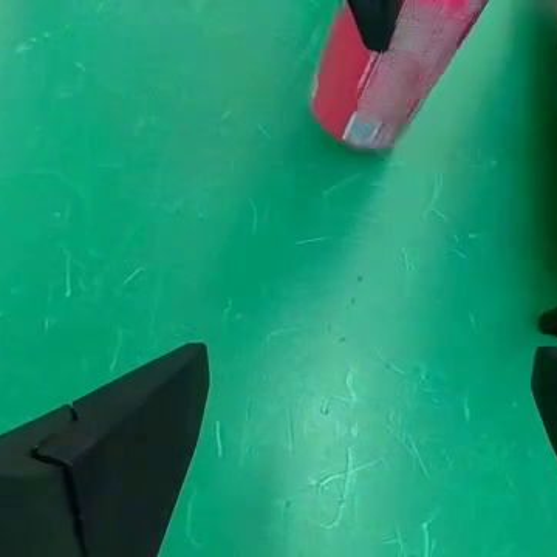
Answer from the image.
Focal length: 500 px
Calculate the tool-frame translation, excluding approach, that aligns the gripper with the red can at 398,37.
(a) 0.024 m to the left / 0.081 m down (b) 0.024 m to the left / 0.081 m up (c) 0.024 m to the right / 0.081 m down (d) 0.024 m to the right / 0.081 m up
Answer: d
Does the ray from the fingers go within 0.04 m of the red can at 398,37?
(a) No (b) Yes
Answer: a
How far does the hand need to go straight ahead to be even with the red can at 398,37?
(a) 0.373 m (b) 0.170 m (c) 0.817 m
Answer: b
